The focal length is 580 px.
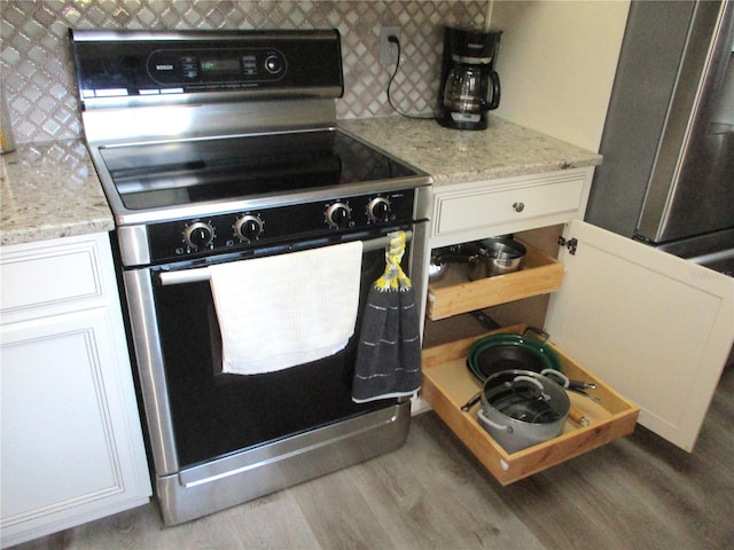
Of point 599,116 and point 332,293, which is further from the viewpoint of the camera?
point 599,116

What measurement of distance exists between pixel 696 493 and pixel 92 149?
6.26ft

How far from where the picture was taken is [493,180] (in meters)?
1.57

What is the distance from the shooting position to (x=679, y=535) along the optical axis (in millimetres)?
1526

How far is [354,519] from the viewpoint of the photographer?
155 cm

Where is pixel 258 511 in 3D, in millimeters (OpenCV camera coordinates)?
(-292, 638, 1560)

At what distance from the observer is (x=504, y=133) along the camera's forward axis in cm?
189

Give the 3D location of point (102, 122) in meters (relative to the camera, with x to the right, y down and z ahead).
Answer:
(-0.69, -0.40, 1.52)

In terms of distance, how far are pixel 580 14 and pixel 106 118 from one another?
4.50ft

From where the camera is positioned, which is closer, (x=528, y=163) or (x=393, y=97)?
(x=528, y=163)

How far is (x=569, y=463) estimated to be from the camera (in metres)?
1.75

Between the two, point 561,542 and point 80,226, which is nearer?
point 80,226

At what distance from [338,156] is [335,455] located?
85 cm

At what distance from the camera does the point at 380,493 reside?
5.37 feet

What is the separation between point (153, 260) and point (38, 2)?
80 cm

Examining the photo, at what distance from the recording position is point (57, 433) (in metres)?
1.29

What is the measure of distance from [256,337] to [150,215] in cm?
35

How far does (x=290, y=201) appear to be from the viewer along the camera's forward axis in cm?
126

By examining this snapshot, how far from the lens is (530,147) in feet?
5.76

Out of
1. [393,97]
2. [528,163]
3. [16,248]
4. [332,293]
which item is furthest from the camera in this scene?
[393,97]

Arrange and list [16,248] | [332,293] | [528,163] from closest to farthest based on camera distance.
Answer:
1. [16,248]
2. [332,293]
3. [528,163]

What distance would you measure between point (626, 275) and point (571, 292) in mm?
217

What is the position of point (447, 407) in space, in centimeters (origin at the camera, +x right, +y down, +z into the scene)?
(23, 38, 167)
